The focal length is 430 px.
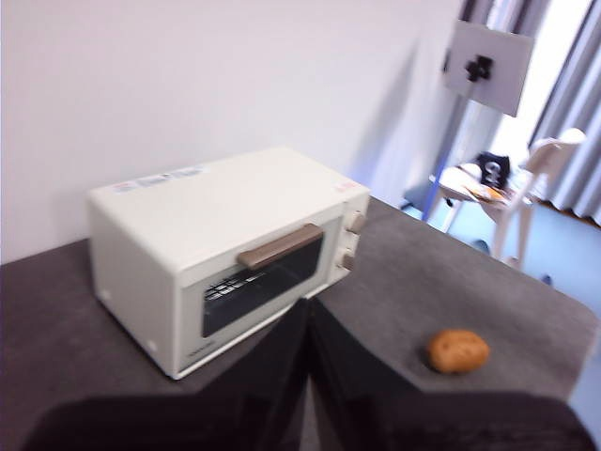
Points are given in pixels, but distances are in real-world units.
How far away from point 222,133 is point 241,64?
14.9 centimetres

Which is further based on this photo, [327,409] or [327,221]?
[327,221]

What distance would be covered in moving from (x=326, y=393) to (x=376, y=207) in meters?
1.015

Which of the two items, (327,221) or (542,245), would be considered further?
(542,245)

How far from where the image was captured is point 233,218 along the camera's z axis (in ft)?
1.782

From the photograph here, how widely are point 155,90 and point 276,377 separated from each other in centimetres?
77.7

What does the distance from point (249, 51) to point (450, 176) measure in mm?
1574

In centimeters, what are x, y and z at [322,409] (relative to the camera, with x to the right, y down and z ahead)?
(0.3, 4.3, 9.9)

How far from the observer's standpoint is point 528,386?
0.654 meters

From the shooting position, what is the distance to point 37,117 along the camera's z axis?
0.644 metres

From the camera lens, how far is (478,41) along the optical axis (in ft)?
3.883

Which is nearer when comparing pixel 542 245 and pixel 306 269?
pixel 306 269

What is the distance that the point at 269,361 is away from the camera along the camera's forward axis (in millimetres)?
90

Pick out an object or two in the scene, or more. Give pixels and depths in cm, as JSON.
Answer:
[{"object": "oven", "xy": [226, 248], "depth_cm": 49.1}]

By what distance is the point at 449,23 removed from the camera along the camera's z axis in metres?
1.427

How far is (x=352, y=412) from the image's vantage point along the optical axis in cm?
6.6

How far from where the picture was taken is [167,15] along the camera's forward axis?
71.4 cm

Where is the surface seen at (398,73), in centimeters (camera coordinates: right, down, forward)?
(28.3, -47.6, 133.6)
